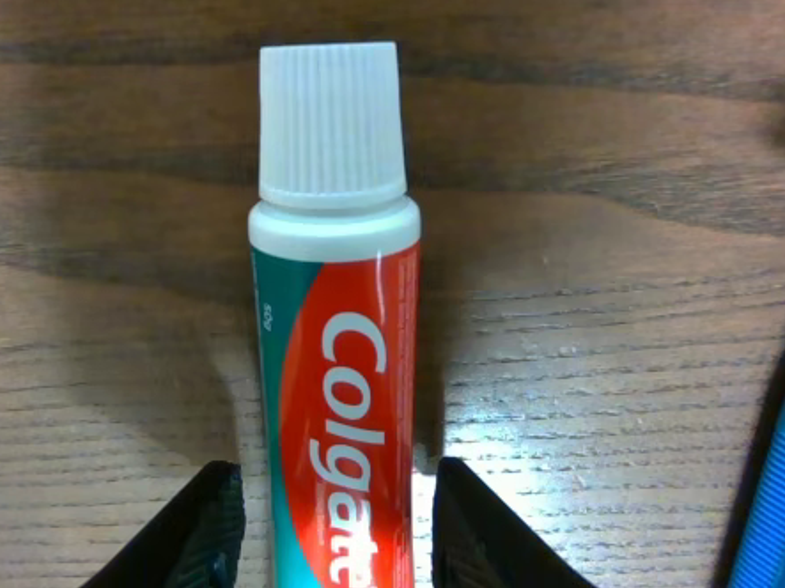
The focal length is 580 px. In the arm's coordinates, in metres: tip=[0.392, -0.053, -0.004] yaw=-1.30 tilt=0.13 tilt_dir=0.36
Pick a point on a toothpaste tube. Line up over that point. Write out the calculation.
Toothpaste tube: at (337, 372)
Where the gripper would land: (316, 488)
Gap right in the image ≈ 0.002 m
Gap up in the image ≈ 0.026 m
Image right, in the arm's axes = (cos(yaw), sin(yaw)) = (cos(-1.30), sin(-1.30)) = (0.267, -0.964)
Image up, in the arm's axes = (-sin(yaw), cos(yaw)) = (0.964, 0.267)
Move = gap right × image right + gap up × image up = 0.002 × (0.267, -0.964) + 0.026 × (0.964, 0.267) = (0.026, 0.005) m
Goal = tip + move = (0.392, -0.053) + (0.026, 0.005) = (0.418, -0.048) m
Length of the move = √(0.026² + 0.005²) = 0.026 m
Lined up to begin with (within 0.02 m)? 0.026 ≥ 0.02, so no
